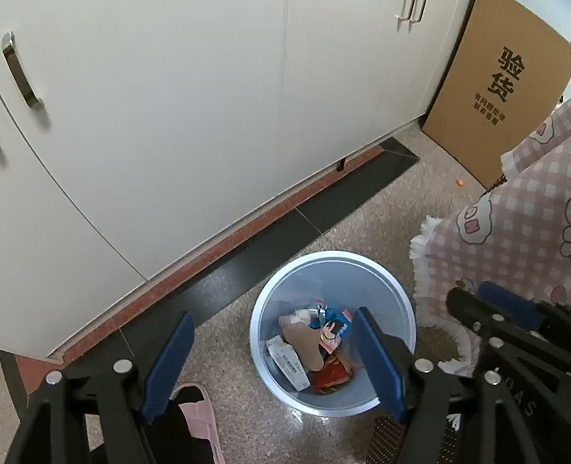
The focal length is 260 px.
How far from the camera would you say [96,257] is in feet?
1.210

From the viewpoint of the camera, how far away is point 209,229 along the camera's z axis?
0.564 meters

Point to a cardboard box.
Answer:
(498, 85)

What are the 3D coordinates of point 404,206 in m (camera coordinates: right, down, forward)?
(0.393, -0.089, 0.795)

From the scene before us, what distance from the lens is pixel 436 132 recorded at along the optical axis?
0.989 m

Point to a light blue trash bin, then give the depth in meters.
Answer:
(387, 296), 0.389 meters

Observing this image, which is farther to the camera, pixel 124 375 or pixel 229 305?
pixel 229 305

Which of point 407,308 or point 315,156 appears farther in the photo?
point 315,156

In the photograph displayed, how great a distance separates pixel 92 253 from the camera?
1.166ft

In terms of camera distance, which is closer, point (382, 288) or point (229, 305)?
point (382, 288)

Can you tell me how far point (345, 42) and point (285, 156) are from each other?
0.941 ft

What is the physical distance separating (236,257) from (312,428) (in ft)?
1.518

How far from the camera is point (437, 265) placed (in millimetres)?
336

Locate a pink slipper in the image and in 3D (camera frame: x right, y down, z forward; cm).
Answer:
(205, 432), at (-15.6, 39.9, 39.0)

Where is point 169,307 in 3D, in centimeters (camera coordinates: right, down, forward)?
(-28.2, 18.4, 57.4)

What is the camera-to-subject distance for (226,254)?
66.2cm

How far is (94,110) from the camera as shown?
0.699 feet

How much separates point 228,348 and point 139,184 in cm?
40.0

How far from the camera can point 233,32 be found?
0.260 metres

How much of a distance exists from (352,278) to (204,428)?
41.8 cm
